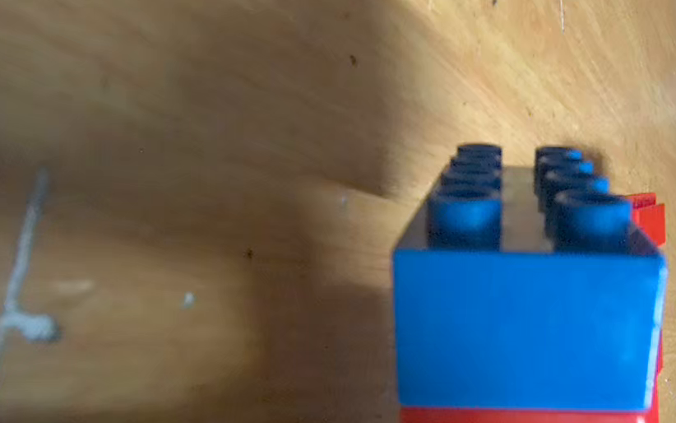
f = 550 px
The image puts pixel (219, 192) at a depth of 97 millimetres.
Measured from the camera, pixel (196, 330) is 92 millimetres away.
The camera is separated from pixel (99, 361) by 82 millimetres.
Pixel (378, 13) sits 131 millimetres from the camera.
Pixel (111, 239) sits 85 millimetres from the camera.
Pixel (182, 119) sits 93 millimetres from the camera.
Pixel (111, 239) and pixel (219, 192) are 18 millimetres apart.
